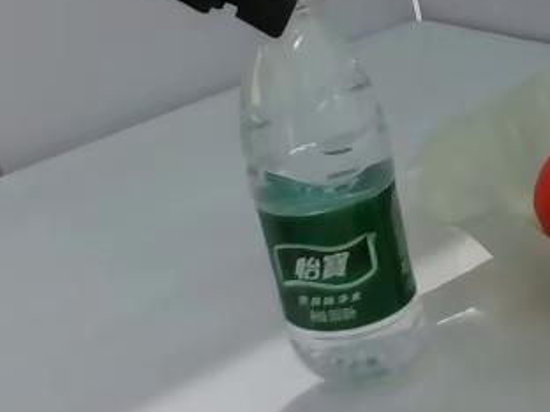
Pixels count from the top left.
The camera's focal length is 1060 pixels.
### ok so the point at <482, 347> and the point at <527, 118>, which one is further away from the camera in this shot
Format: JSON
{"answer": "point at <527, 118>"}

### ok so the point at <304, 338> and the point at <140, 141>, which one is further away from the camera in this shot
Format: JSON
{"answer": "point at <140, 141>"}

### ok so the point at <438, 103> and the point at <263, 92>, which one is further away from the camera in this shot
Format: JSON
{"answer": "point at <438, 103>"}

